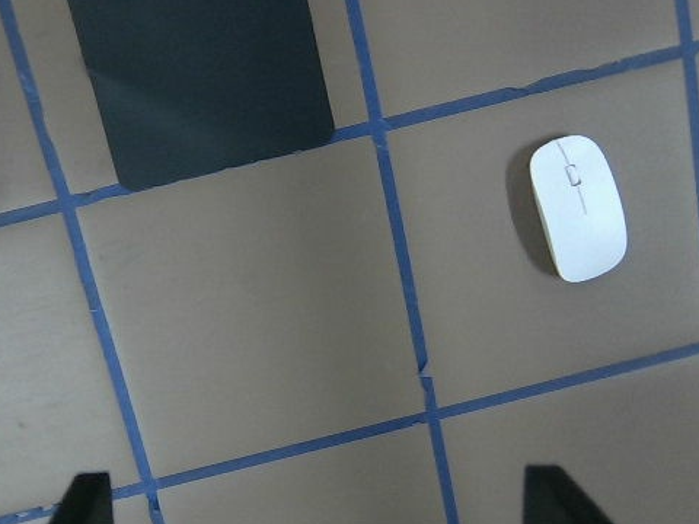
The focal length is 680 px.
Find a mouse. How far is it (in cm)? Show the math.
Pixel: (575, 192)
Edges: (560, 139), (600, 274)
Span in the image = √((600 - 560)² + (274 - 139)²) = 141 px
True span ≈ 11.0 cm
Depth = focal length · true span / span in the image = 680 · 11.0 / 141 = 53.0 cm
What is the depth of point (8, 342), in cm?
52.2
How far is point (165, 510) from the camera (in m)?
0.558
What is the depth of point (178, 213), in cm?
50.8
